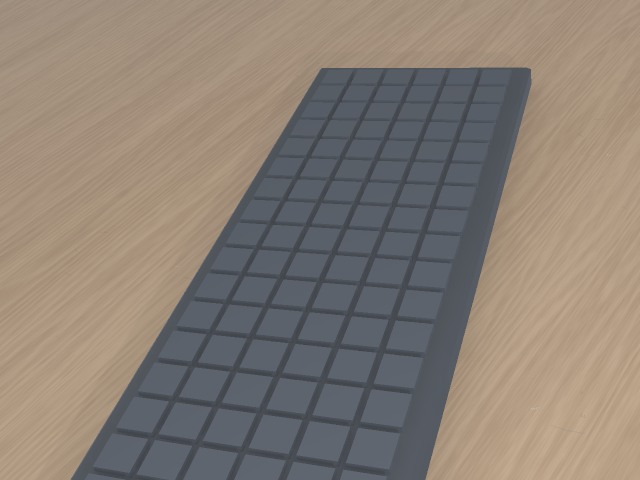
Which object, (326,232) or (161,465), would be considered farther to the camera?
(326,232)

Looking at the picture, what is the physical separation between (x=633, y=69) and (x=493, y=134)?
0.12 meters

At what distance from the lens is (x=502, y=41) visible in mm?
583

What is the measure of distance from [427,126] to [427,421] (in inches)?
8.04

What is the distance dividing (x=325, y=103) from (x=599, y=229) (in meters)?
0.18

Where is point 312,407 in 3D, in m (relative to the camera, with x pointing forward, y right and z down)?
(0.350, -0.003, 0.065)

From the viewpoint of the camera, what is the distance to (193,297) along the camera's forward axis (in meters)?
0.41

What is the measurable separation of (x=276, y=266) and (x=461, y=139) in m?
0.13

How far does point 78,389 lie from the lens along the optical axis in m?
0.40

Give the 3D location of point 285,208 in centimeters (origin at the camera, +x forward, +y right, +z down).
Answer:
(45.1, -1.7, -1.6)

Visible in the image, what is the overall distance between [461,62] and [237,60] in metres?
0.16

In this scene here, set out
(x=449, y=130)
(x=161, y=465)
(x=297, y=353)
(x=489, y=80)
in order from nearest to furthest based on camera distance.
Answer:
1. (x=161, y=465)
2. (x=297, y=353)
3. (x=449, y=130)
4. (x=489, y=80)

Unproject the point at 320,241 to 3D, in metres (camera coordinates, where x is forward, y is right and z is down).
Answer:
(0.426, 0.000, 0.001)

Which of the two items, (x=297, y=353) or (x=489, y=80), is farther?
(x=489, y=80)

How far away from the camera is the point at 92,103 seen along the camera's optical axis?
0.61m

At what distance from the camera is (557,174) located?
1.519 ft

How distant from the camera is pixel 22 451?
1.239 ft

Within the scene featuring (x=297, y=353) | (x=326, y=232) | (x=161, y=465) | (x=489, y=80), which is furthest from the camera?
(x=489, y=80)

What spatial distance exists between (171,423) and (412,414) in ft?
0.31

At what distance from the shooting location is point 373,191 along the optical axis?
1.475 ft

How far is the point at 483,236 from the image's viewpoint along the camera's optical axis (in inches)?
16.34

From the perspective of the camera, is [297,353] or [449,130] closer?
[297,353]

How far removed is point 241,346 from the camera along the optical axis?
1.245 feet
